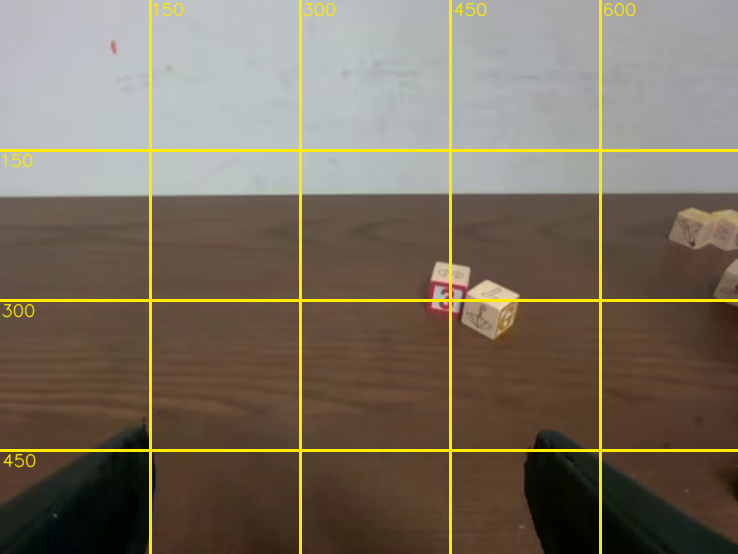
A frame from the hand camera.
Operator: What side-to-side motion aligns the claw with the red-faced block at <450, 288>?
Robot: right: 0.086 m
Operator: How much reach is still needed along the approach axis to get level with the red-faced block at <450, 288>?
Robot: 0.280 m
